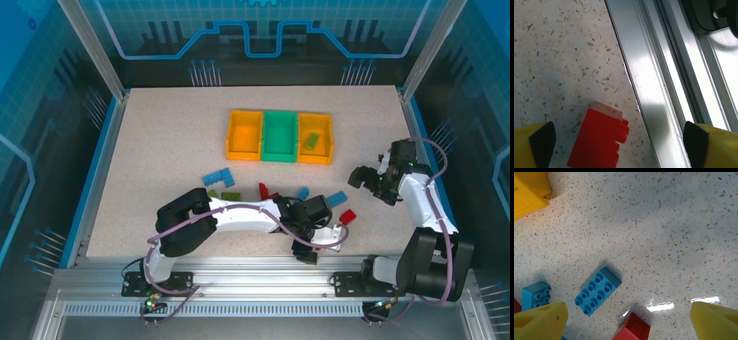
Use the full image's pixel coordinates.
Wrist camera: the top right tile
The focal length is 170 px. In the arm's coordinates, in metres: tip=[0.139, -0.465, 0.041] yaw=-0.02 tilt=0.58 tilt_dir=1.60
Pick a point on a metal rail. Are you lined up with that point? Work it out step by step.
Metal rail: at (653, 73)
Going straight down, the gripper lands at: (619, 132)
Error right in the image: about 0.022 m
Error up in the image: about 0.033 m
Image right, in the arm's axes = (cos(yaw), sin(yaw)) = (cos(-0.02), sin(-0.02)) = (1.000, -0.020)
Image up, in the arm's axes = (-sin(yaw), cos(yaw)) = (0.020, 1.000)
Move = error right * image right + error up * image up = 0.022 * (1.000, -0.020) + 0.033 * (0.020, 1.000) = (0.023, 0.033) m
New position = tip + move = (0.139, -0.465) + (0.023, 0.033) = (0.162, -0.432) m
Length of the move = sqrt(0.023^2 + 0.033^2) = 0.040 m
Lined up (within 0.02 m)? 0.040 >= 0.02, so no
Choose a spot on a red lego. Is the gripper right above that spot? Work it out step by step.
Red lego: at (598, 141)
Going straight down, the gripper lands at: (619, 132)
Error right in the image: about -0.011 m
Error up in the image: about -0.005 m
Image right, in the arm's axes = (cos(yaw), sin(yaw)) = (cos(-0.02), sin(-0.02)) = (1.000, -0.020)
Image up, in the arm's axes = (-sin(yaw), cos(yaw)) = (0.020, 1.000)
Move = error right * image right + error up * image up = -0.011 * (1.000, -0.020) + (-0.005) * (0.020, 1.000) = (-0.011, -0.005) m
New position = tip + move = (0.139, -0.465) + (-0.011, -0.005) = (0.128, -0.470) m
Length of the move = sqrt((-0.011)^2 + (-0.005)^2) = 0.012 m
Lined up (within 0.02 m)? 0.012 < 0.02, so yes
